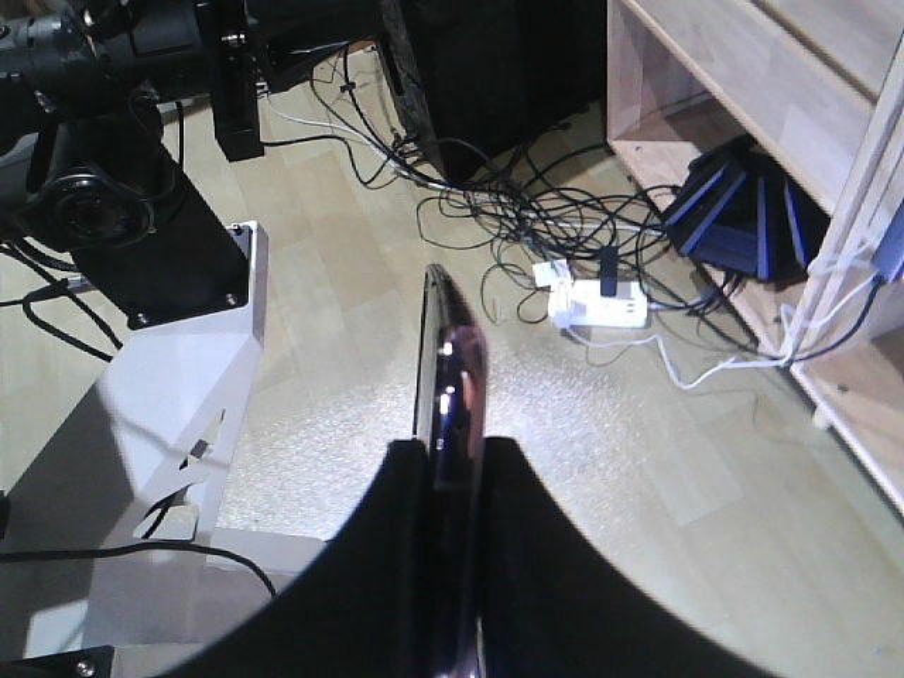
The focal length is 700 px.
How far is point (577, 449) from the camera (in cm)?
120.8
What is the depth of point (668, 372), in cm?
125.6
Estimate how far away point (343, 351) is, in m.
1.408
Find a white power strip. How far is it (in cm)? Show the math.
Pixel: (575, 302)
Edges: (548, 304), (646, 304)
Apparent span = 646 − 548 = 98 px
True span ≈ 18.0 cm
Depth = focal length × true span ÷ apparent span = 700 × 18.0 ÷ 98 = 128.6 cm
